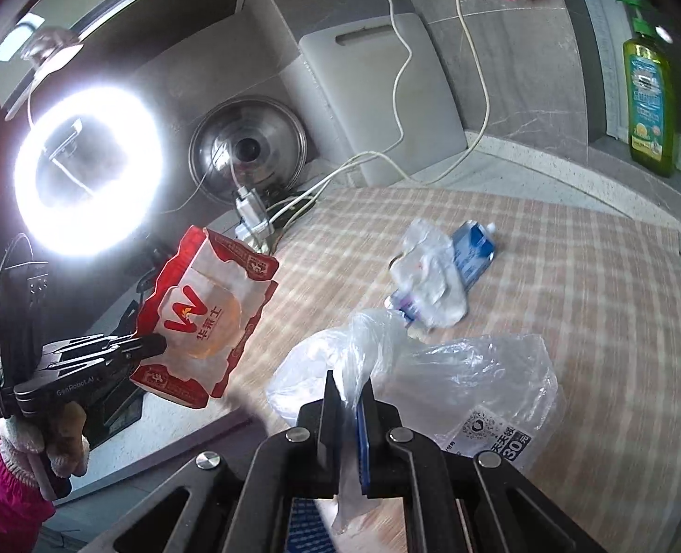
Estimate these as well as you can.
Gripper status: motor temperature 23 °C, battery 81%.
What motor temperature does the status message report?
The motor temperature is 23 °C.

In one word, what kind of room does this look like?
Kitchen

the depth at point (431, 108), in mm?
522

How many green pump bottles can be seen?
There is one green pump bottle.

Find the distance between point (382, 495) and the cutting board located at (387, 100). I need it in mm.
597

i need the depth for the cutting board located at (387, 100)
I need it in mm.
489

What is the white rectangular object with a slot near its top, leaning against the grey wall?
It is a cutting board.

